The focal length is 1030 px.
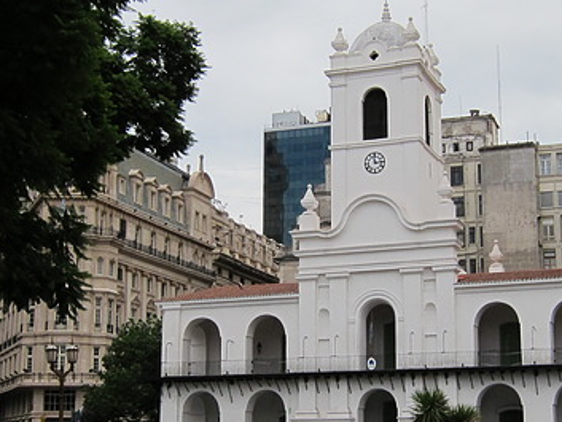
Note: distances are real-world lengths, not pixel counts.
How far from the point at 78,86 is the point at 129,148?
5.32 m

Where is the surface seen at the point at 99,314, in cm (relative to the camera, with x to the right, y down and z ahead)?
(-1266, 727, 7285)

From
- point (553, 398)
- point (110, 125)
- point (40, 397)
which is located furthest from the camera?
point (40, 397)

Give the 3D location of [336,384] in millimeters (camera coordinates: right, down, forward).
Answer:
(2737, 8505, 50199)

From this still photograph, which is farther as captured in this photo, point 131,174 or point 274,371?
point 131,174

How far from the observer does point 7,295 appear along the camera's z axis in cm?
1933

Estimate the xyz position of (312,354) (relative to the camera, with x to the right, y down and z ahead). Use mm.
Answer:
(1597, 7142, 51147)

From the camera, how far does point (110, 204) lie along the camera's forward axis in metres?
75.1

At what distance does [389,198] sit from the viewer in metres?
51.1

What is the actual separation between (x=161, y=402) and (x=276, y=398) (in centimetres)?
609

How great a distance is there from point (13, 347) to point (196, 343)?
2476 cm

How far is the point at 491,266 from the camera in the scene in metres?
58.0

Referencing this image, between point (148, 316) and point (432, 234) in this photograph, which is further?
point (148, 316)

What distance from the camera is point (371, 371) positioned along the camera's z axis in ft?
161

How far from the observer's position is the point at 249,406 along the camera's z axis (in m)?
53.0

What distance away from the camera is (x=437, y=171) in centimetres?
5458

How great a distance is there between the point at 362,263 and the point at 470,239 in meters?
29.5

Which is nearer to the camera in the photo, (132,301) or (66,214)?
(66,214)

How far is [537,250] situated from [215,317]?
30488 mm

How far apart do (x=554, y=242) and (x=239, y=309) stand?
31.2 meters

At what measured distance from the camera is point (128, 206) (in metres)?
78.5

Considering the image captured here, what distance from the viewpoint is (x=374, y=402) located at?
51368 millimetres

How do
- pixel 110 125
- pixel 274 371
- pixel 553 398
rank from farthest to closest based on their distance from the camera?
pixel 274 371
pixel 553 398
pixel 110 125
